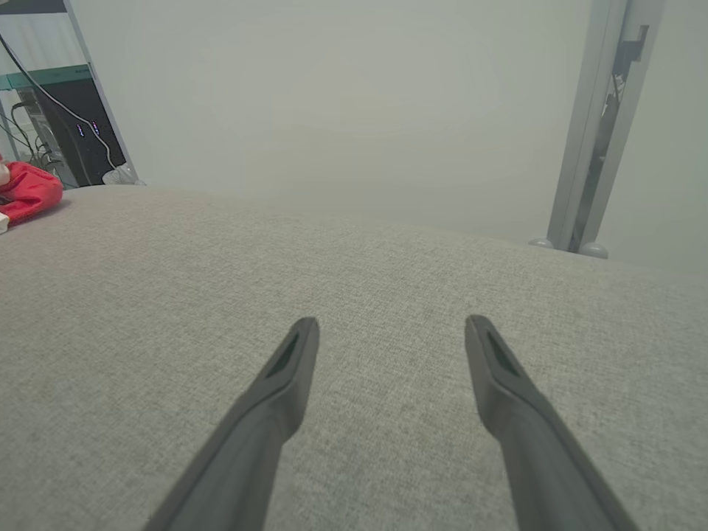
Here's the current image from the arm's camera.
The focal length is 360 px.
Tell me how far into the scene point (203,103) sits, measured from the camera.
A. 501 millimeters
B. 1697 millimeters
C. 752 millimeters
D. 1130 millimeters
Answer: C. 752 millimeters
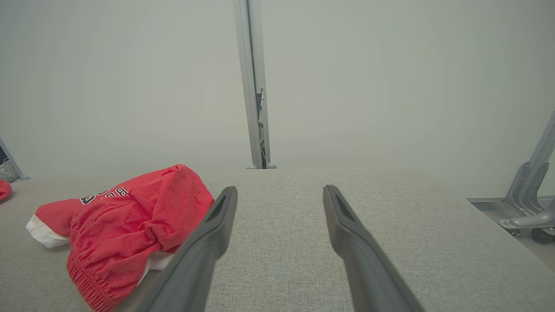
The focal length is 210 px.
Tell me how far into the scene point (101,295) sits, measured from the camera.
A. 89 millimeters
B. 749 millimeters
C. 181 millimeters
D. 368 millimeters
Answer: C. 181 millimeters
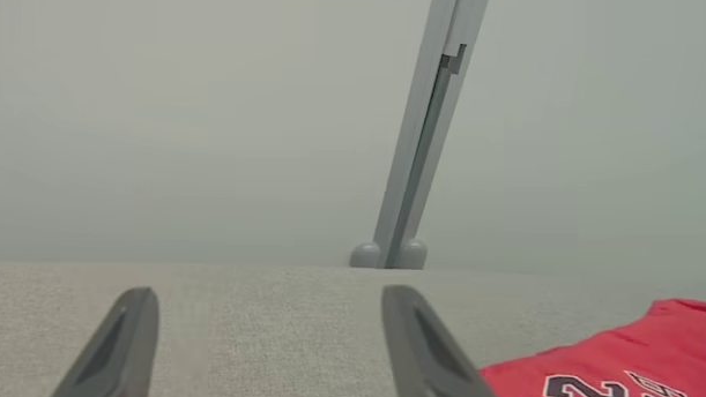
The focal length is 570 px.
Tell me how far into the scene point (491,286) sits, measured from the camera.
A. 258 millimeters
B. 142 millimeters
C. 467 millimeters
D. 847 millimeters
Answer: C. 467 millimeters
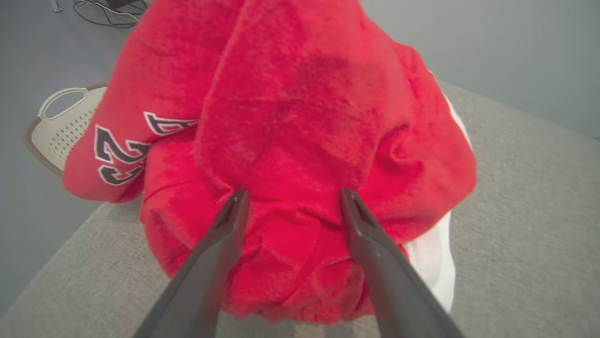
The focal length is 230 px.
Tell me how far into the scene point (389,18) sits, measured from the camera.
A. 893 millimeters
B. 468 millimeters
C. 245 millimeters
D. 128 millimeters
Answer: B. 468 millimeters
